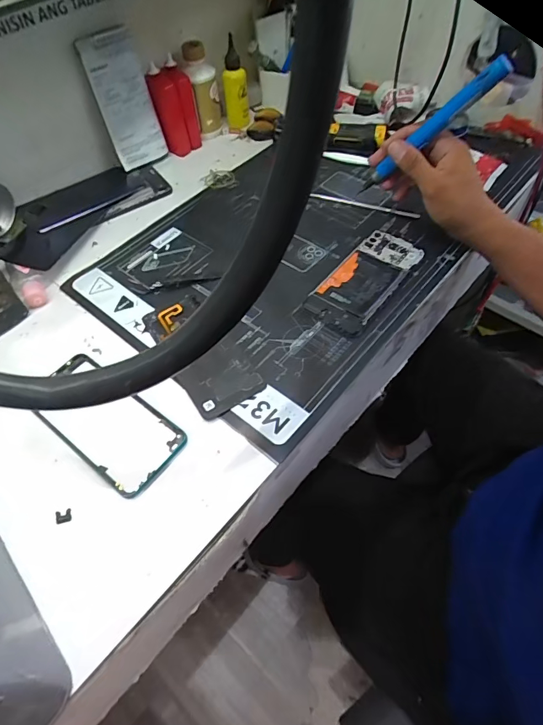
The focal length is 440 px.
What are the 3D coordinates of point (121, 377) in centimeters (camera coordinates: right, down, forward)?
(-6.8, 0.7, 19.9)

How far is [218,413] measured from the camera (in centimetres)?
40.5

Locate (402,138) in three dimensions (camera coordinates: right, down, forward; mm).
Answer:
(141, -241, 471)

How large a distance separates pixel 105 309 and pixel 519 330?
3.749 feet

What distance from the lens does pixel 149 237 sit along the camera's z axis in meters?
0.56

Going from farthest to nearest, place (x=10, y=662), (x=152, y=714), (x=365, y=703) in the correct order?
(x=152, y=714), (x=365, y=703), (x=10, y=662)

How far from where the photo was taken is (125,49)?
1.781 feet

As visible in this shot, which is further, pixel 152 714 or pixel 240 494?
pixel 152 714

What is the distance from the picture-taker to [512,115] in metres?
0.61

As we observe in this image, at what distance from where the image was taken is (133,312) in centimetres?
48.0

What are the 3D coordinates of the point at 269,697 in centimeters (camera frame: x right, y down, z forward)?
(-0.5, 70.7, 92.2)

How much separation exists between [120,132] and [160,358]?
0.53 meters

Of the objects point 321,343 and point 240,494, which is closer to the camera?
point 240,494

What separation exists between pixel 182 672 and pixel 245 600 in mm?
187

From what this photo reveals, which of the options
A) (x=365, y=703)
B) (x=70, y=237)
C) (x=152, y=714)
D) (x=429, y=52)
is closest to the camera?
(x=365, y=703)

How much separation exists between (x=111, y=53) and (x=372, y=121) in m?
0.39

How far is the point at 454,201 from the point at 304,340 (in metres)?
0.22

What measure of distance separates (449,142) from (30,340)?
49.7cm

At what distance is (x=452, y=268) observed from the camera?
50.0 centimetres

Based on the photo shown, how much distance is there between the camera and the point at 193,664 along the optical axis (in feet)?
3.08

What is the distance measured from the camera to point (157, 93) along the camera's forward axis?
58.5cm

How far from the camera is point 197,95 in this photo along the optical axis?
62.6 centimetres

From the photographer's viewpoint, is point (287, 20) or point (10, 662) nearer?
point (10, 662)
